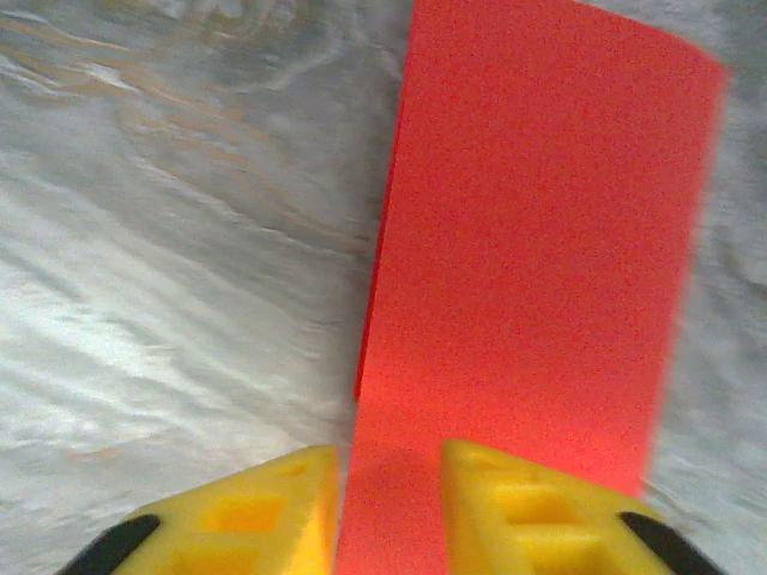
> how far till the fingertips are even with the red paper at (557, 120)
6.0cm from the fingertips.
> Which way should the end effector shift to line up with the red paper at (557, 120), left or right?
Right!
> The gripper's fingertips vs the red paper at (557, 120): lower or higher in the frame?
The gripper's fingertips are lower in the frame.
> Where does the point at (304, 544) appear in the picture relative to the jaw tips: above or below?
The point at (304, 544) appears below the jaw tips in the picture.
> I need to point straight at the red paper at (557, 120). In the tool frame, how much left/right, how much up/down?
It's 4.5cm to the right and 6.0cm up in the gripper's frame.
